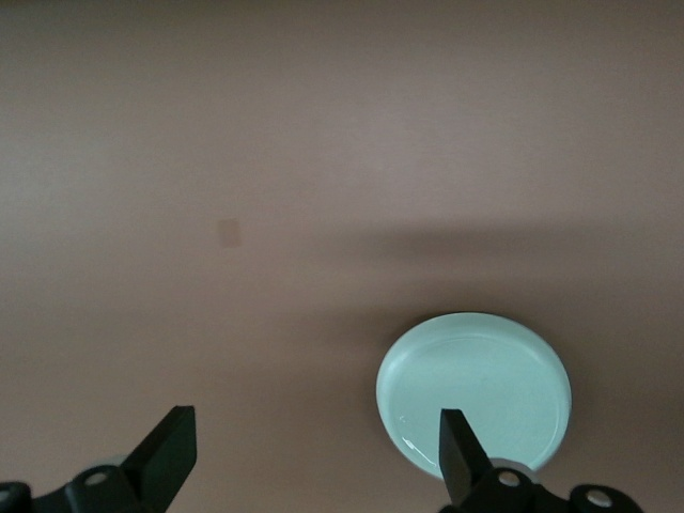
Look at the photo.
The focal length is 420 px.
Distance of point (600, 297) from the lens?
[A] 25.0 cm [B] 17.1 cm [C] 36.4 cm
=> [C] 36.4 cm
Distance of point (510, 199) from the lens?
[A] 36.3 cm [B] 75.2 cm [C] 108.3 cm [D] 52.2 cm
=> [A] 36.3 cm
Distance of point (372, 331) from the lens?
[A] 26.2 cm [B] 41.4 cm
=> [B] 41.4 cm
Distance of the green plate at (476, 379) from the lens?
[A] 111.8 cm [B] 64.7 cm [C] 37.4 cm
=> [C] 37.4 cm
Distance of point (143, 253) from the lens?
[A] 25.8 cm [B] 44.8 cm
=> [B] 44.8 cm
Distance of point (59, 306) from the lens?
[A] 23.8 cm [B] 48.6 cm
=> [B] 48.6 cm
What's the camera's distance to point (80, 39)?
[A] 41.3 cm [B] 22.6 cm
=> [A] 41.3 cm
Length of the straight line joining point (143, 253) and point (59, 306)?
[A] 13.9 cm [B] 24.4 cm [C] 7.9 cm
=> [A] 13.9 cm
